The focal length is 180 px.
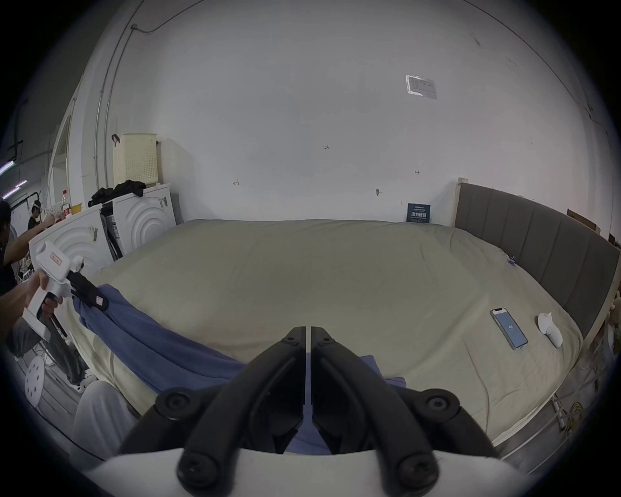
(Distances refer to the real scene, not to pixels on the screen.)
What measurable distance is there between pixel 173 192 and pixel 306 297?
1.59 metres

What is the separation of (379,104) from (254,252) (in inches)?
45.09

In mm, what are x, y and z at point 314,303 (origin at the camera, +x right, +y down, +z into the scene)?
(10, 131, 430)

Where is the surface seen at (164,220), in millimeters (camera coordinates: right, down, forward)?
(-1137, -225, 1133)

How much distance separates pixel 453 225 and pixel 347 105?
1.06 meters

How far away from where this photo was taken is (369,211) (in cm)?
116.0

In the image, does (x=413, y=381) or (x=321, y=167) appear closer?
(x=413, y=381)

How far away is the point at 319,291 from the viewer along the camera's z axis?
1.547 ft

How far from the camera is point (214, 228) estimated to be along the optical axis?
1.03 metres

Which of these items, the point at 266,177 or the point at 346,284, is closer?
the point at 346,284

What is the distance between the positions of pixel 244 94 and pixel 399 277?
1433mm

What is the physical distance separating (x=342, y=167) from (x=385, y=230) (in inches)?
19.22

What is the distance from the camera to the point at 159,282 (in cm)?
49.4

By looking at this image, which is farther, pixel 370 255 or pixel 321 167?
pixel 321 167

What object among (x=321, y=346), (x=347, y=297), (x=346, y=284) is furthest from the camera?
(x=346, y=284)

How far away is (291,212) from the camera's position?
1.23 metres

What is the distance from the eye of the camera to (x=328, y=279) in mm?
525

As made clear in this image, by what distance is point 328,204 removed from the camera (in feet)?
3.87

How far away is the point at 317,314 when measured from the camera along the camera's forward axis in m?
0.40

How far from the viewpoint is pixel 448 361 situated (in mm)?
241

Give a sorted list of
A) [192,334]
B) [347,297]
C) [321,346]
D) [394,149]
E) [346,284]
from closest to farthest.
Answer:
[321,346]
[192,334]
[347,297]
[346,284]
[394,149]

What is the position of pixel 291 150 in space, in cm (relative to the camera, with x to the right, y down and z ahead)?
(-12.1, -63.0, 107.2)

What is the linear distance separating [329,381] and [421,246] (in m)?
0.79
